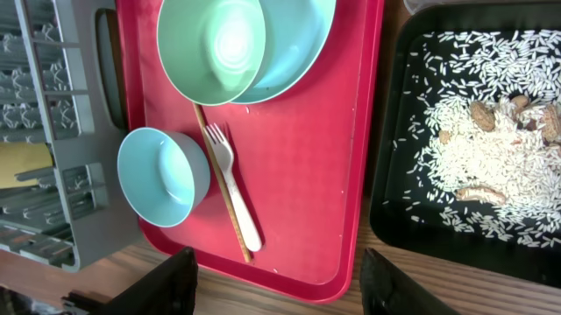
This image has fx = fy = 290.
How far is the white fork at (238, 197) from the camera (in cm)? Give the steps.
Physical size ≈ 15.9 cm
Edge pixels: (213, 124), (257, 250)
Apparent size = √((257 − 213)² + (250 − 124)²) = 133 px
Depth = focal length × physical size / apparent size = 290 × 15.9 / 133 = 34.7 cm
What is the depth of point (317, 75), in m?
0.27
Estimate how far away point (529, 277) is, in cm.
21.3
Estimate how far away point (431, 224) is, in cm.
26.0
